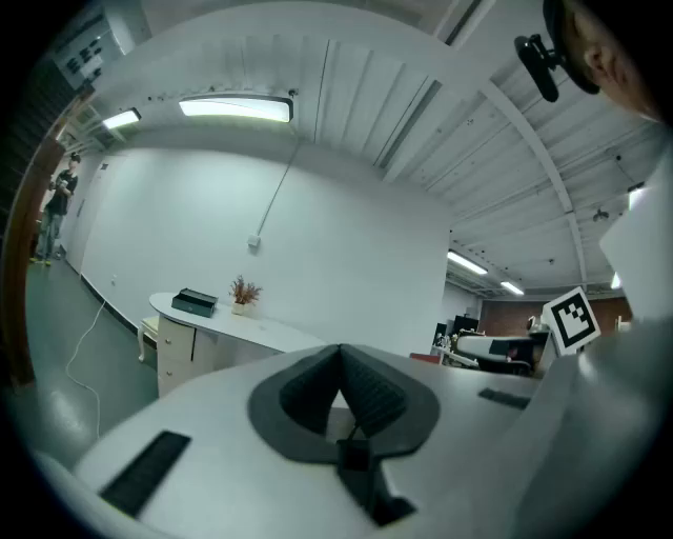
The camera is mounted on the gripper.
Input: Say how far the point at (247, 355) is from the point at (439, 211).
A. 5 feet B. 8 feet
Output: B. 8 feet
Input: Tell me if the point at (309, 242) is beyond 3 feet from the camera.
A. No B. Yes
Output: B. Yes
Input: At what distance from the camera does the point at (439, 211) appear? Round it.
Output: 6 feet.
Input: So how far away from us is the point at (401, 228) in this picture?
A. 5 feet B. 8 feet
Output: A. 5 feet
